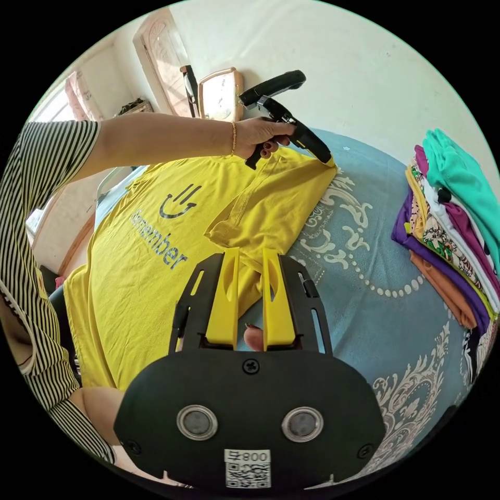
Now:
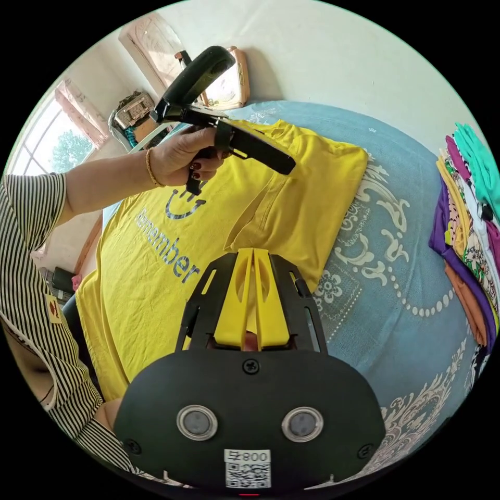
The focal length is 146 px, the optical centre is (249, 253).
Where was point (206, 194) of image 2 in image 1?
[197, 198]
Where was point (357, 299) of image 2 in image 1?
[320, 279]
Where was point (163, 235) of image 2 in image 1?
[156, 231]
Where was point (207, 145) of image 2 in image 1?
moved
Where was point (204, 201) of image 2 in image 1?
[195, 204]
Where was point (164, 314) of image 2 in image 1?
[151, 297]
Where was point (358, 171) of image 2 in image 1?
[325, 181]
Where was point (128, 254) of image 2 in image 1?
[121, 248]
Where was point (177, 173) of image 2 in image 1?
moved
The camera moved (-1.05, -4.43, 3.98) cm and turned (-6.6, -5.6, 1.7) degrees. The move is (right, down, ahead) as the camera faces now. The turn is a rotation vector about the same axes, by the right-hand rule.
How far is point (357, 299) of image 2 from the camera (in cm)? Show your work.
Match in image 1: (320, 279)
Lens distortion: too large to triangulate
Depth by eye ~ 14.5 cm
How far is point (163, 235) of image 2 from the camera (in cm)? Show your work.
Match in image 1: (156, 231)
Lens distortion: too large to triangulate
Depth by eye ~ 28.3 cm
